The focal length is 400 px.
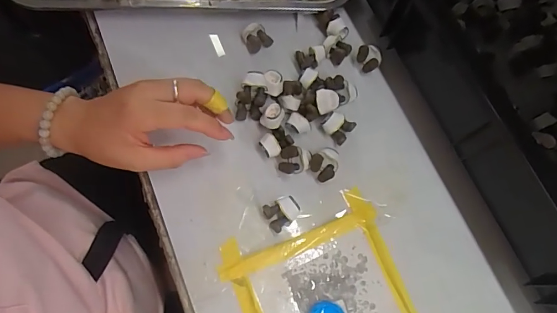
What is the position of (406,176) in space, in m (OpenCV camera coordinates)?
(0.118, 0.019, 0.367)

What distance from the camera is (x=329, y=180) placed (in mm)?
359

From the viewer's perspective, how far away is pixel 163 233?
1.135 ft

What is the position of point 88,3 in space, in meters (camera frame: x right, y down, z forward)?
(-0.181, -0.147, 0.380)

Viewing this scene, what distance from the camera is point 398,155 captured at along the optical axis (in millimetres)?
371

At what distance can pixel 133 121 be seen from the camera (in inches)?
11.53

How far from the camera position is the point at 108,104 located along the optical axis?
0.303 m

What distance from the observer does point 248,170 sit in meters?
0.358

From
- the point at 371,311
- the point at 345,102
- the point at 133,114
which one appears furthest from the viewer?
the point at 345,102

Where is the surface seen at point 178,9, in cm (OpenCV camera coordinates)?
(-9.8, -14.5, 39.0)

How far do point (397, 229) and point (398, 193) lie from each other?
32 mm

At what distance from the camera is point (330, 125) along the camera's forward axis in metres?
0.361

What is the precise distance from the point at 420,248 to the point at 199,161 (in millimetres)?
211

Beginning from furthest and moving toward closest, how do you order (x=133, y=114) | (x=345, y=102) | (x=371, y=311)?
(x=345, y=102)
(x=371, y=311)
(x=133, y=114)

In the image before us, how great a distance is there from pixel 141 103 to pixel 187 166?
82mm

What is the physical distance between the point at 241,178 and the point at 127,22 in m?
0.194

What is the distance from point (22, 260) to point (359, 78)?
32.1cm

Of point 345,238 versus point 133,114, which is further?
point 345,238

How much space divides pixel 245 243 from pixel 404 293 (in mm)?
143

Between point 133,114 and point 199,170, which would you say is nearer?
point 133,114

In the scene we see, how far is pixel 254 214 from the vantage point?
34.8cm

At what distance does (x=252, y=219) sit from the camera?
1.138 ft
